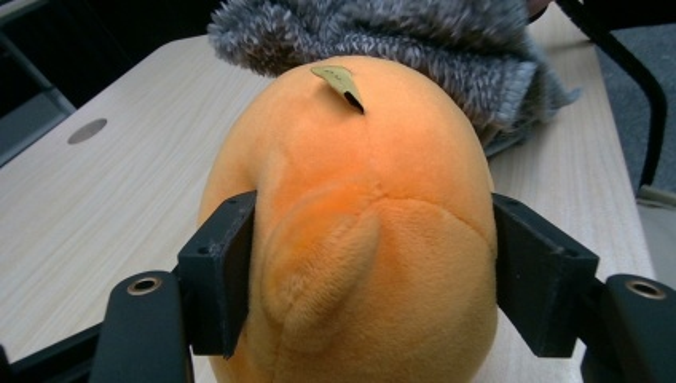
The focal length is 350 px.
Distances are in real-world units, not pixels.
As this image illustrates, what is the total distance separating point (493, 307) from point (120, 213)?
290 millimetres

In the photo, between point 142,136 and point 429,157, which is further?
point 142,136

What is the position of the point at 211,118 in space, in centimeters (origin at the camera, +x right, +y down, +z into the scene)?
(-12.8, -7.3, 34.8)

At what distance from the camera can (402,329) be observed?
0.226 ft

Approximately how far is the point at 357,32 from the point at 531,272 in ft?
0.324

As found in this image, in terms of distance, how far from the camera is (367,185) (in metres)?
0.071

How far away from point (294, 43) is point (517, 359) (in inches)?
5.82

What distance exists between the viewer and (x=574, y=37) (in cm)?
27.7

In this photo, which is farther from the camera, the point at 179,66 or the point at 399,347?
the point at 179,66

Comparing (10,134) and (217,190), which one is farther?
(10,134)

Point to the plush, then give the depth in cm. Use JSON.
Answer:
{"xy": [359, 232], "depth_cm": 6.8}

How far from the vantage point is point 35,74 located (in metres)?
1.603

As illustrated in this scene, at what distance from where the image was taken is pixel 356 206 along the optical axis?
7.0 centimetres

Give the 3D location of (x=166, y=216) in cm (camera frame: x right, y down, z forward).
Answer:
(-12.8, 1.8, 25.8)

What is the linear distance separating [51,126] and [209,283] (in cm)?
222.6

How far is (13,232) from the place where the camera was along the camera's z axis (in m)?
0.303

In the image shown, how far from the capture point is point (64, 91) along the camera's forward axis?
5.593ft

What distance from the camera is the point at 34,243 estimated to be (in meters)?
0.282
